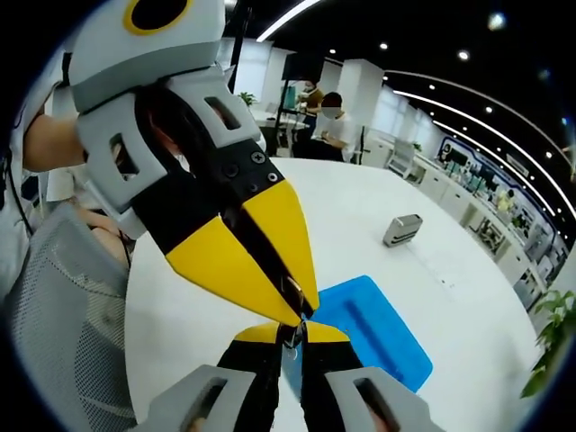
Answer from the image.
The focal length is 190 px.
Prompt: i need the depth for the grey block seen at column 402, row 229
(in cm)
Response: 36.3cm

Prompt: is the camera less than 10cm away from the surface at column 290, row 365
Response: No

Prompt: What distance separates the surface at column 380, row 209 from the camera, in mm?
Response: 540mm

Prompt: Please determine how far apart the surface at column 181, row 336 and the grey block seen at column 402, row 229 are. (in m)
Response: 0.438m

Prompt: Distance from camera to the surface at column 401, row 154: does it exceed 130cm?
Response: Yes

